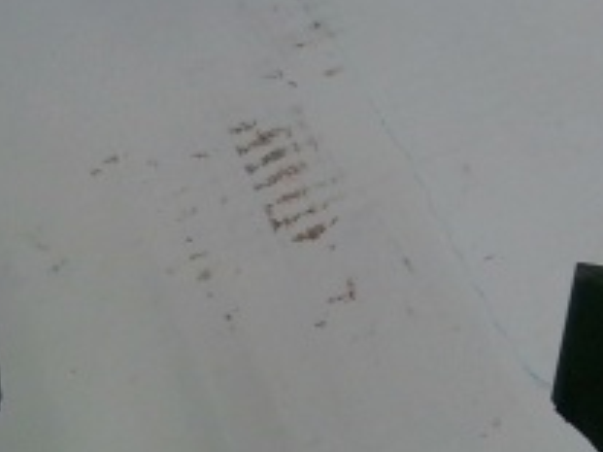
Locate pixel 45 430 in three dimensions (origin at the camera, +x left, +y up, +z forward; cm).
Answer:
(10.9, -8.7, 25.4)

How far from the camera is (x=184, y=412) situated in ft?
0.87

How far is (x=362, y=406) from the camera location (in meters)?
0.28

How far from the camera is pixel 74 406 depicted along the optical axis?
260mm

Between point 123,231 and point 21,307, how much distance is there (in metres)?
0.06

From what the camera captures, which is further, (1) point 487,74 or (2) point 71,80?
(1) point 487,74

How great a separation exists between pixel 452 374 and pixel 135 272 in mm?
150

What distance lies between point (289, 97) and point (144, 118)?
77mm

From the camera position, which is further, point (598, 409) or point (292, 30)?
point (292, 30)

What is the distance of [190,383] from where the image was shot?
271 mm

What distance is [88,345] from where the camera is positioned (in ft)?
0.89

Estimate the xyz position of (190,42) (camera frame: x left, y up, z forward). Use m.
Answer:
(0.061, 0.100, 0.344)

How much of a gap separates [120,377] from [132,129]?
0.13m

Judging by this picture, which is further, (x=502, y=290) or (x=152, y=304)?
(x=502, y=290)

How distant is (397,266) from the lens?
0.31 m

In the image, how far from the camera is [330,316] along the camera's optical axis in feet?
0.96

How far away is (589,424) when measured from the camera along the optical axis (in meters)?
0.10

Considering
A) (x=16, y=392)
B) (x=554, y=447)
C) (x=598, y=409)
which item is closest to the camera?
(x=598, y=409)

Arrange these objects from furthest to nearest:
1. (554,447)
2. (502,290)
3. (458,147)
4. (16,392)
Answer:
1. (458,147)
2. (502,290)
3. (554,447)
4. (16,392)

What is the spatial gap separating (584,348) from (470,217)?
23.1cm

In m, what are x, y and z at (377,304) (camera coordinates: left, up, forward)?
(-0.034, -0.036, 0.298)

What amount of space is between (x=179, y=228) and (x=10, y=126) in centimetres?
10.5

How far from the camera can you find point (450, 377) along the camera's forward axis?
28.9cm
